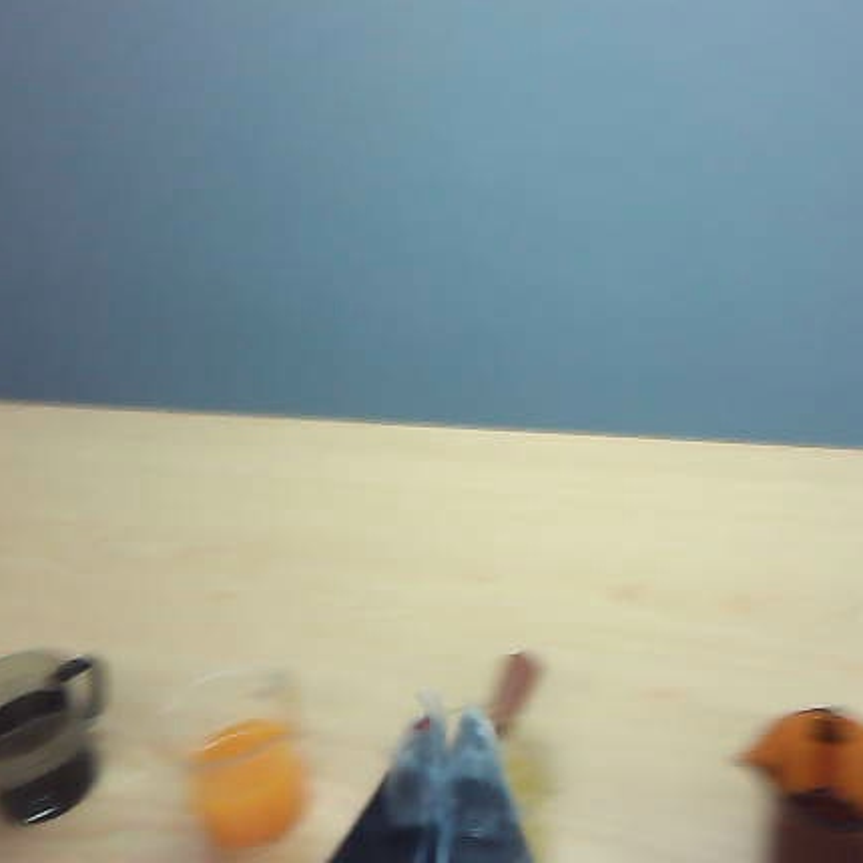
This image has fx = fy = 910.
The separation between the fingertips and the cup at (19, 713) measures 17.4 inches.
